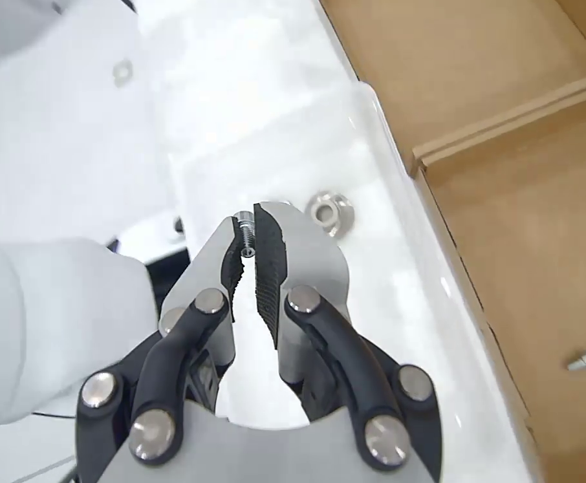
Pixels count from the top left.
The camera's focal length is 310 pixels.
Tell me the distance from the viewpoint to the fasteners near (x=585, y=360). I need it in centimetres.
It's about 26.0 centimetres away.
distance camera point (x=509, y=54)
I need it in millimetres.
Maybe 303 millimetres.
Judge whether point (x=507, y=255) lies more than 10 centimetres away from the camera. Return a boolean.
True
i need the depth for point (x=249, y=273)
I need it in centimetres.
About 38.2 centimetres.
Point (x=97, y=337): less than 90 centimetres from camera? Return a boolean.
True
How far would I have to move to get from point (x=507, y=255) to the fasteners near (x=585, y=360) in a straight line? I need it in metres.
roughly 0.104 metres
